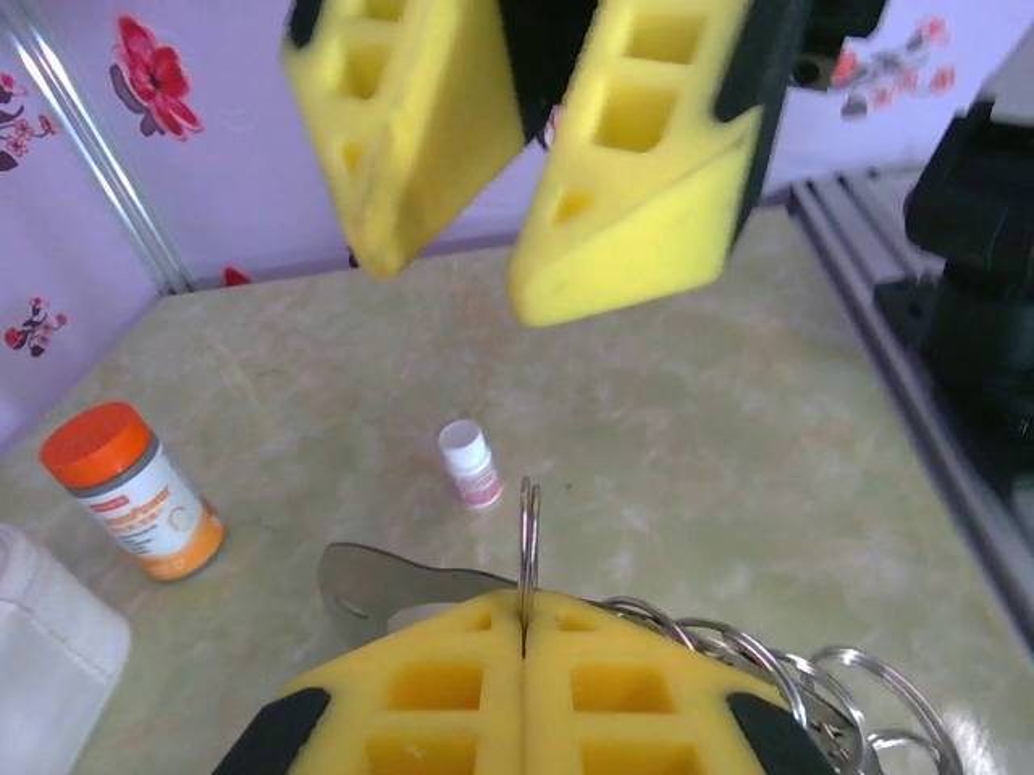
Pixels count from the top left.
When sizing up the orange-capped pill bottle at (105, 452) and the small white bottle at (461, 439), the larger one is the orange-capped pill bottle.
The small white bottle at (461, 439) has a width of 2.7 cm.
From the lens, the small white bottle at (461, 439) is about 36.7 cm away.
